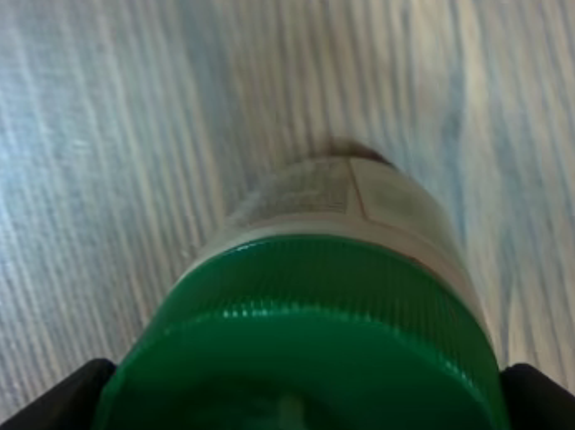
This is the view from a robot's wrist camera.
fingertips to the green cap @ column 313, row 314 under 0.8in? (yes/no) No.
